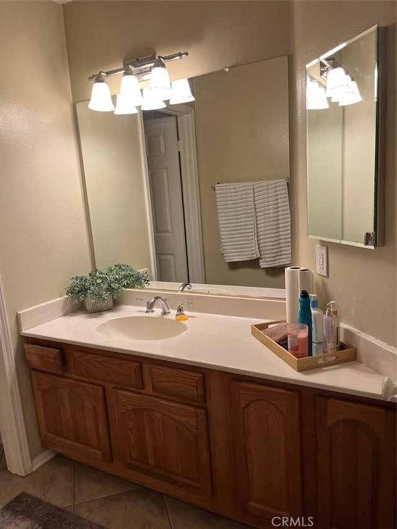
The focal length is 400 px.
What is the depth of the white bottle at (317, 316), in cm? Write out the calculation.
Edges: (315, 294), (318, 344)
Actual size ~ 19.1 cm
Size in the image = sqrt((318 - 315)**2 + (344 - 294)**2) = 50 px
Distance from the camera = focal length * actual size / size in the image = 400 * 19.1 / 50 = 152.8 cm
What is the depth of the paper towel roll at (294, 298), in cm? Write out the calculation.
Edges: (294, 266), (294, 323)
Actual size ~ 23.6 cm
Size in the image = 323 - 266 = 57 px
Distance from the camera = focal length * actual size / size in the image = 400 * 23.6 / 57 = 165.6 cm
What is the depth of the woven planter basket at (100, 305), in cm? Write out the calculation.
Edges: (83, 305), (113, 304)
Actual size ~ 17.1 cm
Size in the image = sqrt((113 - 83)**2 + (305 - 304)**2) = 30 px
Distance from the camera = focal length * actual size / size in the image = 400 * 17.1 / 30 = 228.0 cm
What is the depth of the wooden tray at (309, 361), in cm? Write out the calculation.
Edges: (253, 324), (353, 361)
Actual size ~ 38.5 cm
Size in the image = sqrt((353 - 253)**2 + (361 - 324)**2) = 107 px
Distance from the camera = focal length * actual size / size in the image = 400 * 38.5 / 107 = 143.9 cm
